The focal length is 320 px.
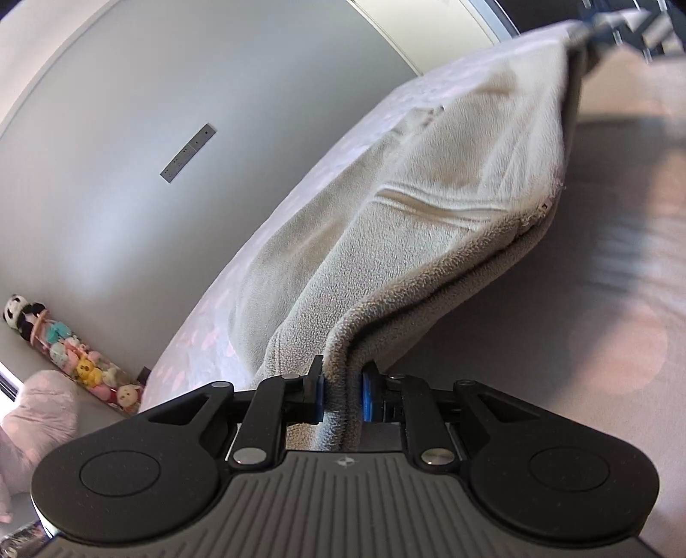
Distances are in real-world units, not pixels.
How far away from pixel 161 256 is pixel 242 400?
193.5 cm

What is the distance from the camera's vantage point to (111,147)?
141.2 cm

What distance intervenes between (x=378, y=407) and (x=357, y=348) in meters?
0.029

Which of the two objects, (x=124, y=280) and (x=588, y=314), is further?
(x=124, y=280)

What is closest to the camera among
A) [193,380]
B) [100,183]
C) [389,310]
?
[389,310]

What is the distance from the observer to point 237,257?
3.446ft

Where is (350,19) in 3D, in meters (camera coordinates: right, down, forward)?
(0.060, -2.041, 1.756)

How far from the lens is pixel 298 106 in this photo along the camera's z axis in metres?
1.812

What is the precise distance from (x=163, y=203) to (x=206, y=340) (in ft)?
4.411

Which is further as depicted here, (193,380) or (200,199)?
(200,199)

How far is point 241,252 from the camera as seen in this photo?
1063 millimetres

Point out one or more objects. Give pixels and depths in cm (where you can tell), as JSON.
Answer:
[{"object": "pink cushion", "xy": [38, 411]}, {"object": "cream fleece garment", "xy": [428, 214]}, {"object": "grey strip", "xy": [187, 153], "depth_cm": 163.0}, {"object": "bed", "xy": [600, 300], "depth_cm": 15.5}, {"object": "grey wall", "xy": [149, 128], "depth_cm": 148.9}]

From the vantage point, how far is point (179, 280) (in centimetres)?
177.3

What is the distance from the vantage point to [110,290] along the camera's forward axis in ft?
5.243

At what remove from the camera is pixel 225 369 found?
0.516 meters

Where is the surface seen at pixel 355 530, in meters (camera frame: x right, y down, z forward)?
(0.002, 0.039, 0.043)

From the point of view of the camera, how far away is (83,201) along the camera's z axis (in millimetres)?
1411

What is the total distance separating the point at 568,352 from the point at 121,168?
2.108 meters
